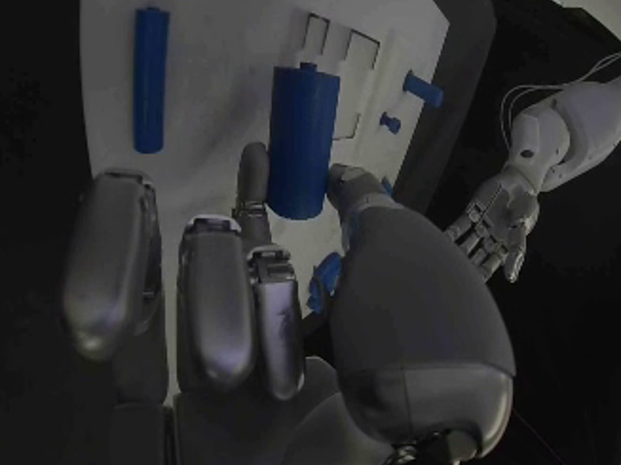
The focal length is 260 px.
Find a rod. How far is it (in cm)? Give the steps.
Location: (149, 74)
Edge pixels: (147, 153), (151, 8)
Apparent size = sqrt((151 - 147)^2 + (153 - 8)^2) = 145 px
Physical size ≈ 5.0 cm
Distance from the camera = focal length * physical size / apparent size = 260 * 5.0 / 145 = 9.0 cm
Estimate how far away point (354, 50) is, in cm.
16.3
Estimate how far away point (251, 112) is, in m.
0.15
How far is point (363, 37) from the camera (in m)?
0.16
